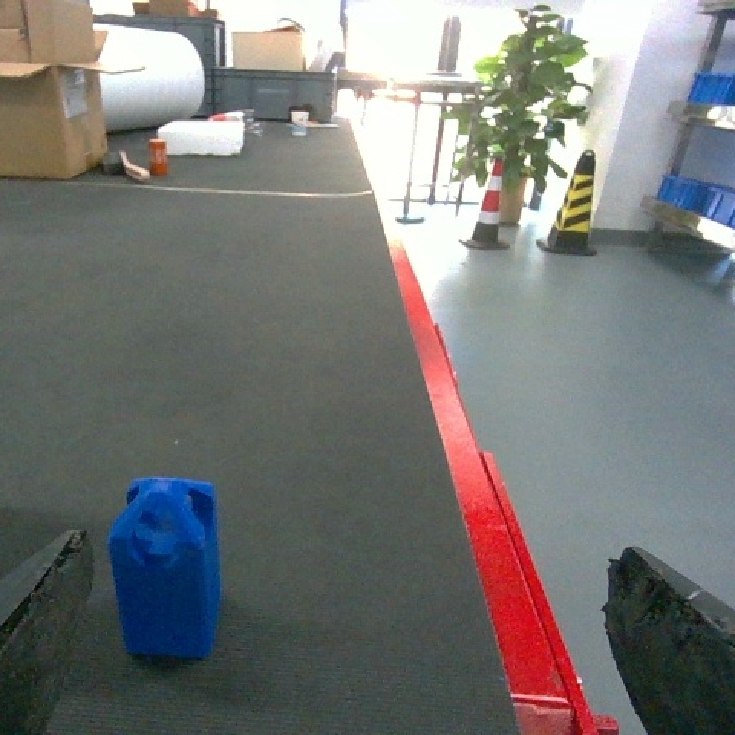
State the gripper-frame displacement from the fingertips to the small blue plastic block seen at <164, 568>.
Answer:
6.9 cm left; 15.2 cm down; 12.7 cm forward
